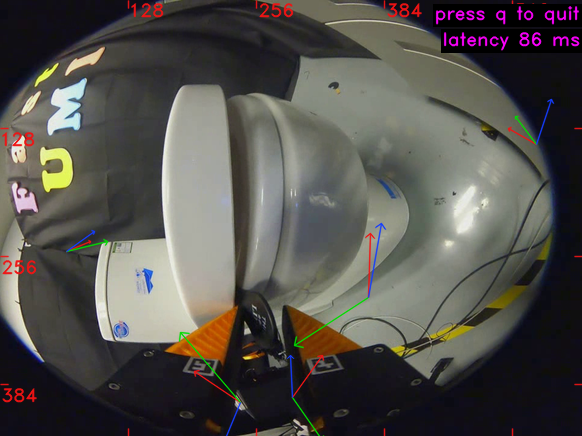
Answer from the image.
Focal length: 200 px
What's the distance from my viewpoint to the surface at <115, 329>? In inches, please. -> 9.1in.
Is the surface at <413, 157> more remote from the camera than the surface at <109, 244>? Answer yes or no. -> No.
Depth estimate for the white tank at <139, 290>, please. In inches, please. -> 13.1in.
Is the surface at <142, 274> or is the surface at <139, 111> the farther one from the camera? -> The surface at <139, 111>.
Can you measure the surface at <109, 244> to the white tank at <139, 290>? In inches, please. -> 7.6in.
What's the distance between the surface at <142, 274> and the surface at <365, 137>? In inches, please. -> 26.2in.
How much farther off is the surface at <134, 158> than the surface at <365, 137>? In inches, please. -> 10.5in.
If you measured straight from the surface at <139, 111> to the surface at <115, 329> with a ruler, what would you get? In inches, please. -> 36.7in.
